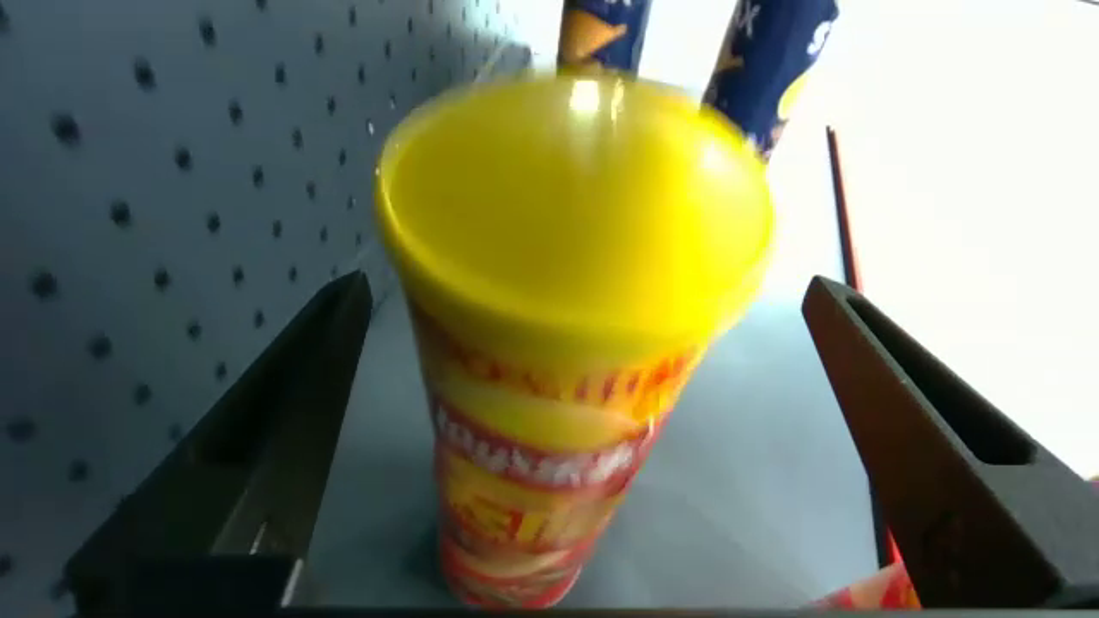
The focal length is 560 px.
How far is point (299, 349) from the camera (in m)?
0.10
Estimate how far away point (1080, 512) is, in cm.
7.0
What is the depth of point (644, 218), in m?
0.09
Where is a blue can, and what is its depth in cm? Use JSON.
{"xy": [780, 28], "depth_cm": 33.1}
